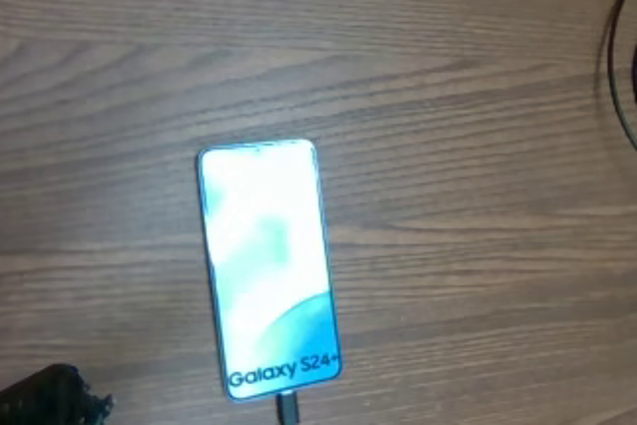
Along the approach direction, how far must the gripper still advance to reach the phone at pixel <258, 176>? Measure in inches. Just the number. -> 11.6
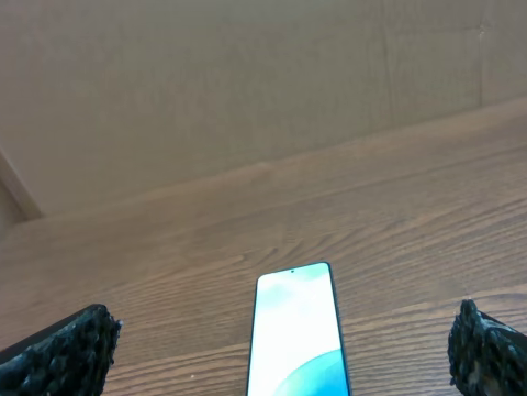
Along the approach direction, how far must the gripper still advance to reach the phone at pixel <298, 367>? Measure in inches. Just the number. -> 4.3
